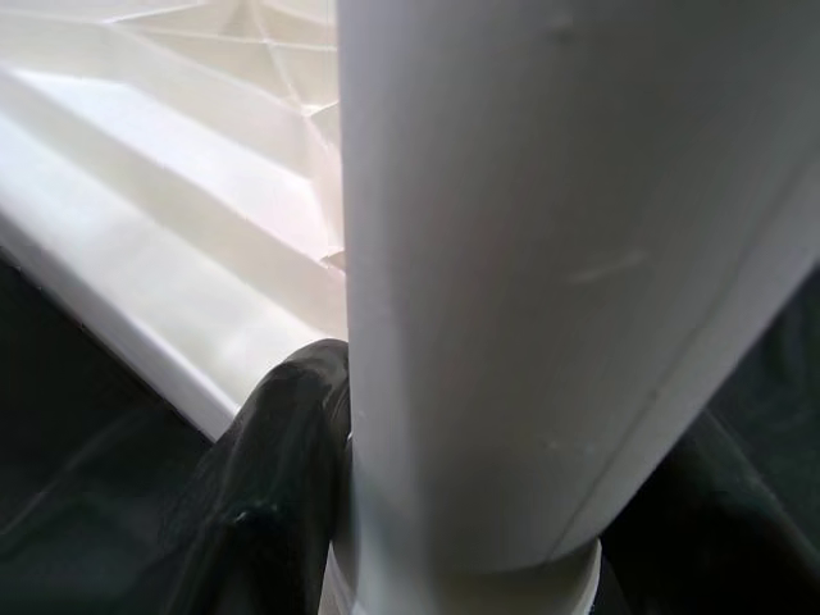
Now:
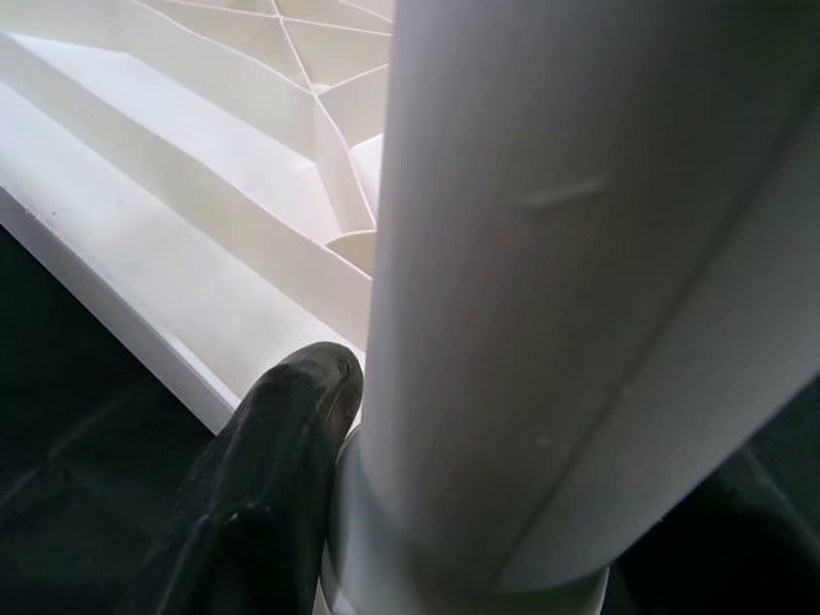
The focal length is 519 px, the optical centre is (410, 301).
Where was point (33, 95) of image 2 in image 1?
[43, 128]
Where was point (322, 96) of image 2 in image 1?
[313, 117]
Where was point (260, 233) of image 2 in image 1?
[261, 244]
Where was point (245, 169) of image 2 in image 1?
[243, 186]
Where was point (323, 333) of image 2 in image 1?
[324, 332]
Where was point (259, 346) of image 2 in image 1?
[266, 346]
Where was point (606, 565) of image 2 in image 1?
on the gripper
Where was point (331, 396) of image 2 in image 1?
on the gripper
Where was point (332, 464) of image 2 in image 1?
on the gripper
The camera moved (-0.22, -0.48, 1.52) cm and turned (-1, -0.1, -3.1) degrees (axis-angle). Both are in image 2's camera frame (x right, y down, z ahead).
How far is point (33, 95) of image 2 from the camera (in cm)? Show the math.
Match in image 1: (43, 128)
Lens distortion: small
With the camera's turn undone = (43, 128) rotated by (1, 0.1, 3.1) degrees = (52, 98)
Disparity in x = 52 - 33 = 19 px
Pixels from centre = 52 - 410 = -358 px
Depth = (focal length * move right - pixels from centre * move ahead) / disparity = (519 * (-0.22) - (-358) * 1.52) / 19 = (-114.18 - (-544.16)) / 19 = 429.98 / 19 = 22.6 cm
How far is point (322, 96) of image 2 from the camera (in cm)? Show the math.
Match in image 1: (313, 117)
Lens distortion: small
With the camera's turn undone = (313, 117) rotated by (1, 0.1, 3.1) degrees = (324, 102)
Disparity in y = 102 - 96 = 6 px, too small to triangulate
Depth by eye: about 22.5 cm
